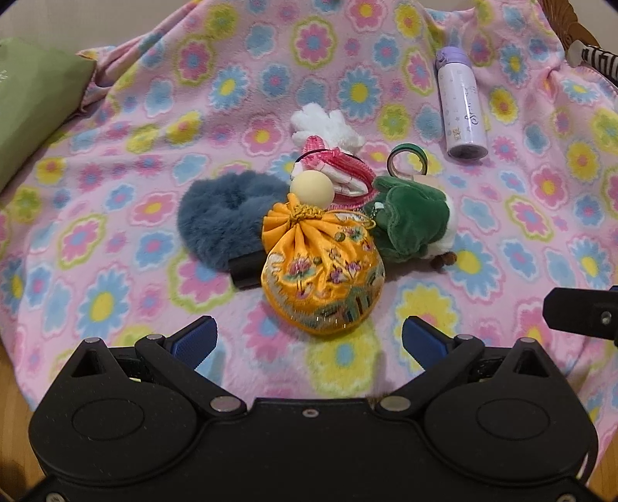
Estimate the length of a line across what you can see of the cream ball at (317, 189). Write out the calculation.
Real span ≈ 4.0 cm
Edges: (290, 182), (334, 194)
Span in the image = √((334 − 290)² + (194 − 182)²) = 46 px
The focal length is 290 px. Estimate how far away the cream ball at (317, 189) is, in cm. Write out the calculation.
Depth = focal length × real span / span in the image = 290 × 4.0 / 46 = 25.2 cm
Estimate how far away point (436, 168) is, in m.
0.35
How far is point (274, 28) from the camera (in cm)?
31.4
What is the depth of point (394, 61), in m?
0.33
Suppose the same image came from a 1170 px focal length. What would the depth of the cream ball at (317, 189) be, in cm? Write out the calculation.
Depth = focal length × real span / span in the image = 1170 × 4.0 / 46 = 101.7 cm
